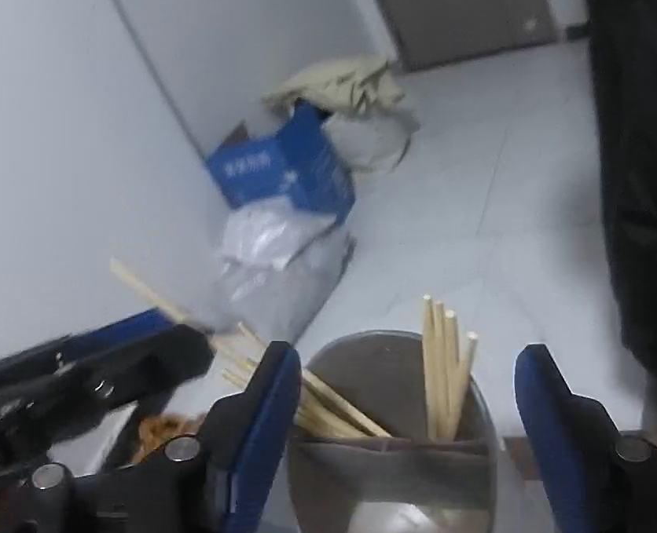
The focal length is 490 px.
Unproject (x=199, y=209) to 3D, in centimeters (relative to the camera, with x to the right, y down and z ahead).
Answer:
(-37.2, -15.5, 134.8)

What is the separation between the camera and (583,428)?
0.08m

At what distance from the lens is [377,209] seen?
1.44 m

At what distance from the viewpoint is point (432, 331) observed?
0.18 metres

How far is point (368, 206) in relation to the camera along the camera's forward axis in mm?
1480

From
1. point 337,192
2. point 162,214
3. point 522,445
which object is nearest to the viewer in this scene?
point 522,445

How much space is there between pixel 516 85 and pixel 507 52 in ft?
1.48

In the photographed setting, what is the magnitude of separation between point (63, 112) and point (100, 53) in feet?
0.65

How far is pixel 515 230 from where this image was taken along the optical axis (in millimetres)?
1088

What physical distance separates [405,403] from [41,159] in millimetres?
1065

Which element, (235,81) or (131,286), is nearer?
(131,286)

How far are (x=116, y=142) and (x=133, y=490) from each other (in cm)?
122.1

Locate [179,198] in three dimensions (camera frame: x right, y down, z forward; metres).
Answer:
(-0.416, -0.179, 1.293)

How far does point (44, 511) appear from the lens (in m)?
0.07

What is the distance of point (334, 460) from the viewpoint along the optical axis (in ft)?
0.72

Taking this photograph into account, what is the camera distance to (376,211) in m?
1.44

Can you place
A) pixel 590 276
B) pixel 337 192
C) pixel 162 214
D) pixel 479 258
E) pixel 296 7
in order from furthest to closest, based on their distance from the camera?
pixel 296 7, pixel 337 192, pixel 162 214, pixel 479 258, pixel 590 276

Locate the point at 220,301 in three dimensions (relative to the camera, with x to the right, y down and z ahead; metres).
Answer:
(-0.280, 0.092, 1.231)

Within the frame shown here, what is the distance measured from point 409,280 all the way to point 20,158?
96.1 cm

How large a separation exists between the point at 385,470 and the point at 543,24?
2283mm

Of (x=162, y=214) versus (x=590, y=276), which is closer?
(x=590, y=276)

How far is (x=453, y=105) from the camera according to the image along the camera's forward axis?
5.855 ft

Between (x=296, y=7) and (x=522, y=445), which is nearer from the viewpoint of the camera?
(x=522, y=445)
